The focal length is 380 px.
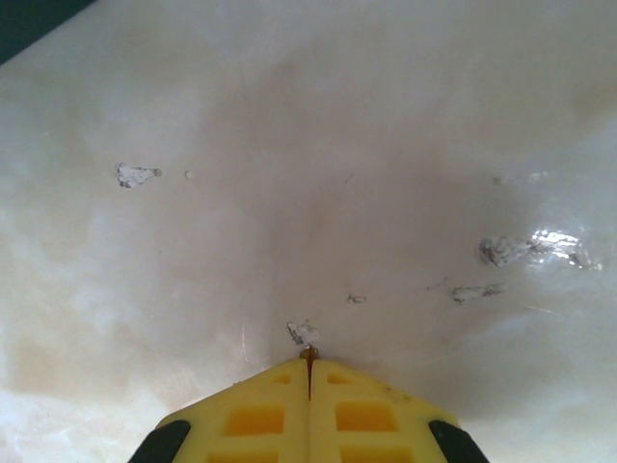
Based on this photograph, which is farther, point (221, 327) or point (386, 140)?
point (221, 327)

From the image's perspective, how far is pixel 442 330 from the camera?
8.3cm

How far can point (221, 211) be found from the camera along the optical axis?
8.6 cm

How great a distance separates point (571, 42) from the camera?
0.200ft

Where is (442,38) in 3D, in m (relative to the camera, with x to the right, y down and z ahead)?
(0.023, -0.034, 0.065)

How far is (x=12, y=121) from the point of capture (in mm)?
91

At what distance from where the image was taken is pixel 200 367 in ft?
0.34

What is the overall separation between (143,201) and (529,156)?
0.08m

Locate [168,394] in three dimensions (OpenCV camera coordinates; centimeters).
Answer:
(-4.1, 4.6, 10.9)

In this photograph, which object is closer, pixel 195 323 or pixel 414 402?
pixel 414 402

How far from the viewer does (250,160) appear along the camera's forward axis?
0.08 m

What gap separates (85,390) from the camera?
0.383 ft

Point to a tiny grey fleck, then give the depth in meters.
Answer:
(303,334), 0.091 meters

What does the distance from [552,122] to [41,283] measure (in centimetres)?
12.9

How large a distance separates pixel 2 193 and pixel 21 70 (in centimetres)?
3.3

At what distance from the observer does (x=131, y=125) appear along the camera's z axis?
84mm

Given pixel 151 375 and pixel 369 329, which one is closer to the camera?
pixel 369 329

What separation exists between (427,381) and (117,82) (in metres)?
0.10
